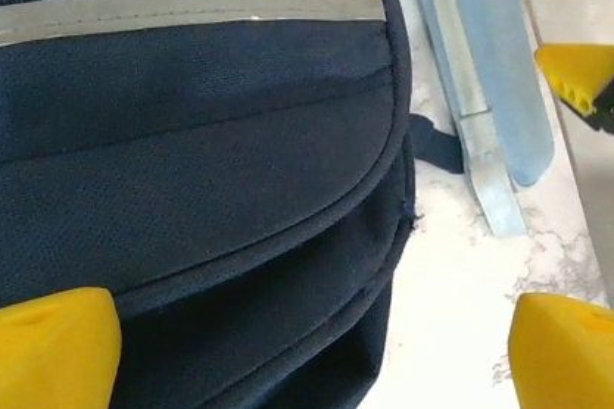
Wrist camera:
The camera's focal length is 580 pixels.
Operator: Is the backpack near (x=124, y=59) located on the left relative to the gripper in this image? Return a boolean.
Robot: True
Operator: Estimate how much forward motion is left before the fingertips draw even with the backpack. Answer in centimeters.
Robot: 4.1 cm.
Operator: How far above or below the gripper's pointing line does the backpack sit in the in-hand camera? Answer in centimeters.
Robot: 3.0 cm up.
